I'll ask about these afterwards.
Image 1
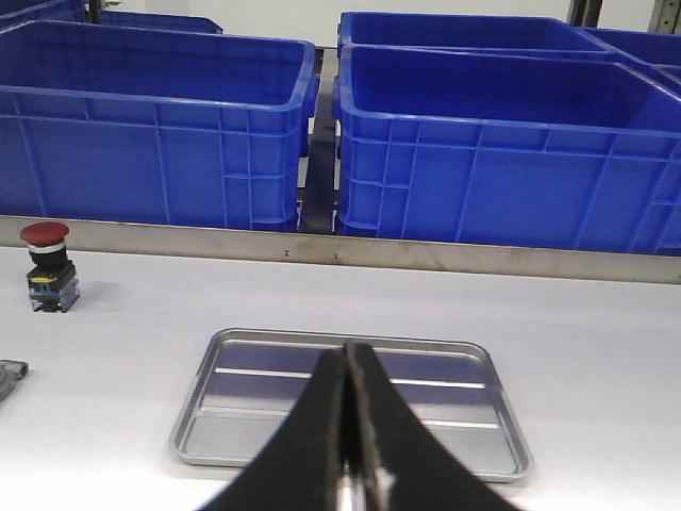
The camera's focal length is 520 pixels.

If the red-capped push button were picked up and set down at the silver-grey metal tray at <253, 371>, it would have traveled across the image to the right.
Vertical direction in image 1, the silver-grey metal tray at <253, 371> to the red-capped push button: up.
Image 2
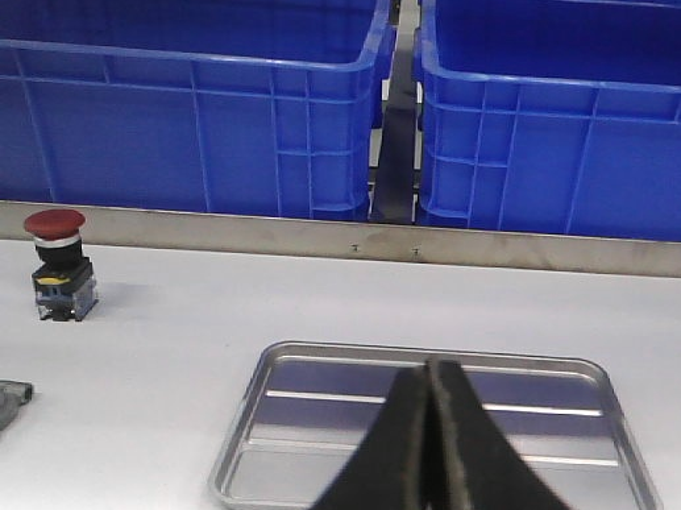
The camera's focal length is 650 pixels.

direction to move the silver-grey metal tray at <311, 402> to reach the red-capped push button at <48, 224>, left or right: left
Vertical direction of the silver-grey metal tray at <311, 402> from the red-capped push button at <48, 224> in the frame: down
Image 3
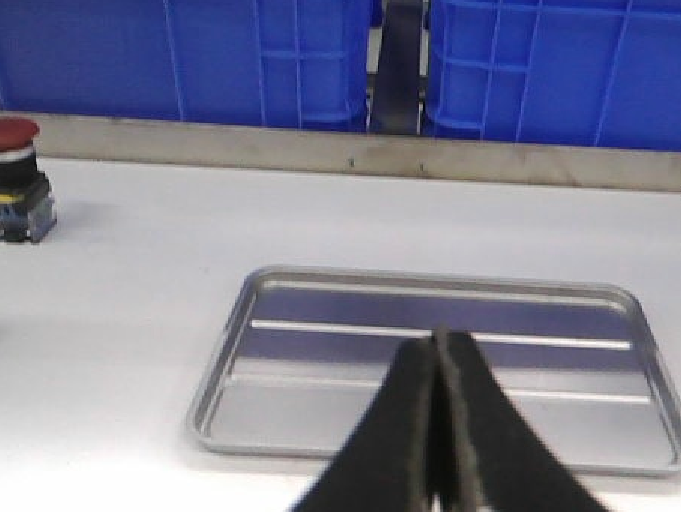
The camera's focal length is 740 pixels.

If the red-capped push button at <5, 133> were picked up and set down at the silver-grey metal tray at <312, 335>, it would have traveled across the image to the right.
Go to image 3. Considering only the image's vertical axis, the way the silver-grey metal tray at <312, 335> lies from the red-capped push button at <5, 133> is down.
